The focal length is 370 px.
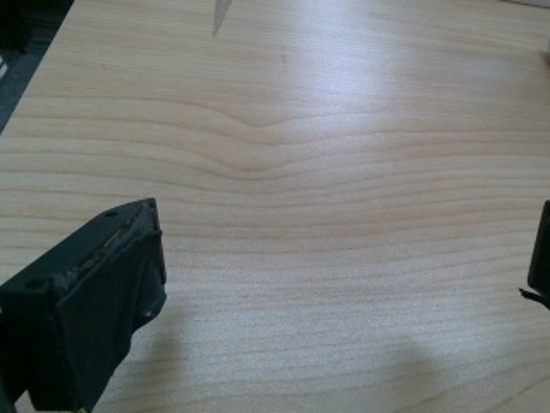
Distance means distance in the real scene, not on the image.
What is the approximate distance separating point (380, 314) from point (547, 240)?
0.05 m

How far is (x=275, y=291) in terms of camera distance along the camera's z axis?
0.11 meters

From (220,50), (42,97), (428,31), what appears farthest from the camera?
(428,31)

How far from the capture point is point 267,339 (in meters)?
0.10

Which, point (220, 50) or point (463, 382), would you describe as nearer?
point (463, 382)

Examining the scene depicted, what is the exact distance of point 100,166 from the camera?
134 millimetres

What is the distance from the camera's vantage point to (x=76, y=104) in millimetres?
150

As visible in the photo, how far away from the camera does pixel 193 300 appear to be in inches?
4.28

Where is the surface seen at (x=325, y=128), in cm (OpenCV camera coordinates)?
(2.2, -3.3, 15.7)

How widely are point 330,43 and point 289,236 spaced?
0.404ft

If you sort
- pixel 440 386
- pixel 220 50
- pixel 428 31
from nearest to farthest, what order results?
1. pixel 440 386
2. pixel 220 50
3. pixel 428 31

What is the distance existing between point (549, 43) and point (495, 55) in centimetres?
3.3

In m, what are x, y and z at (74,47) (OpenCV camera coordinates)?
(-0.087, -0.069, 0.170)

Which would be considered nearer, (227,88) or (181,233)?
(181,233)

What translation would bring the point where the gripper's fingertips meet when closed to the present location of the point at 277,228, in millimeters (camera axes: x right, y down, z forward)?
(-19, 0, 13)

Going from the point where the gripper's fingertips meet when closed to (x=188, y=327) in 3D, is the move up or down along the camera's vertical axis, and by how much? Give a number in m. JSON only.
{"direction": "down", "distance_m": 0.026}

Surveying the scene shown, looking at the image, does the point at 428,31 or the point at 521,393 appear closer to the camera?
the point at 521,393

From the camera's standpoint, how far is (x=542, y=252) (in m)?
0.08

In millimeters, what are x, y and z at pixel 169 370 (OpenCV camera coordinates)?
(-27, 42, 97)

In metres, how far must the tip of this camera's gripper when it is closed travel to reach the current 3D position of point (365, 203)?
0.03

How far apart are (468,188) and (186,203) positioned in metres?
0.11

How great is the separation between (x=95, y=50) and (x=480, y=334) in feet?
0.62

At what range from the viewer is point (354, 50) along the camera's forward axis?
19.6 cm

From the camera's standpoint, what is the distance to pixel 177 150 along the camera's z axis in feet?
0.46

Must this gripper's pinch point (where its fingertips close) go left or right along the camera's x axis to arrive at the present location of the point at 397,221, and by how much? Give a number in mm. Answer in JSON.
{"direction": "right", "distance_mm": 25}

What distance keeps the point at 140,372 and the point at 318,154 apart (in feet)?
0.31

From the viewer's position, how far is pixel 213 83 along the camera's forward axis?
0.17 m
